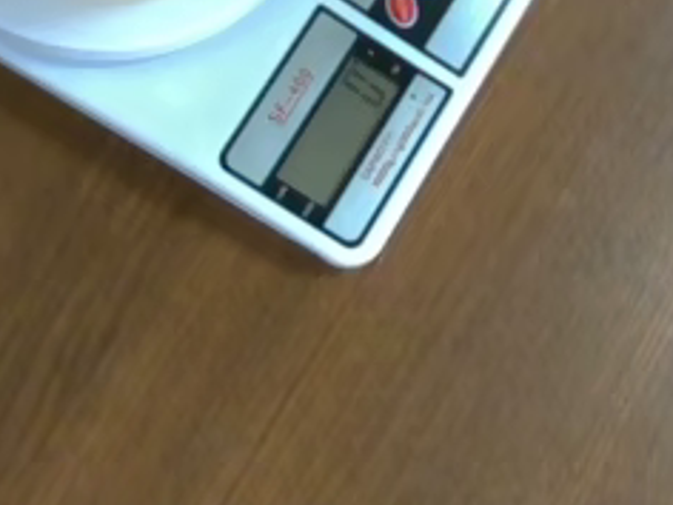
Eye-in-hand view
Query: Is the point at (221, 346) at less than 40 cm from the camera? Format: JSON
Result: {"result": true}
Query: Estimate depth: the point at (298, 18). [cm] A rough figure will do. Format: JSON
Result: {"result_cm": 32}
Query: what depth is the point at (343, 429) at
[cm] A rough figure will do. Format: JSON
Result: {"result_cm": 32}
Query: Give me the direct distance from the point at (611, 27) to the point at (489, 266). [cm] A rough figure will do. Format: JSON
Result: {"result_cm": 11}
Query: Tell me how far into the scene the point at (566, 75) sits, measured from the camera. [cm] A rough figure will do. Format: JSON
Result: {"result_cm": 35}
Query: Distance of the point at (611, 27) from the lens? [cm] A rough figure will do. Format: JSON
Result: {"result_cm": 35}
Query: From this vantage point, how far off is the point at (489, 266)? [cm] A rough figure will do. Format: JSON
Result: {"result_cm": 33}
